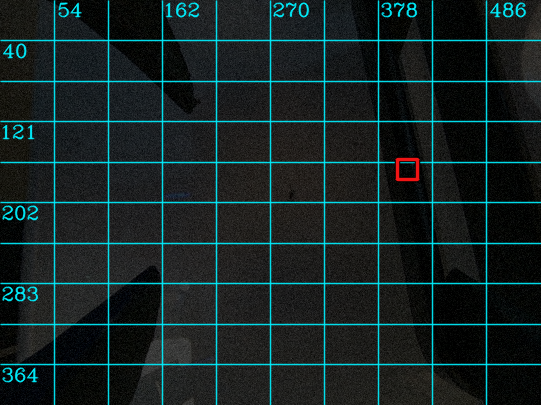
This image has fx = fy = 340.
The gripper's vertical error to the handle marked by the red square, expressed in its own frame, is 30 millimeters up.
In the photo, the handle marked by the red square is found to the right of the gripper.
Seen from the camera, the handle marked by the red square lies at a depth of 99 millimeters.
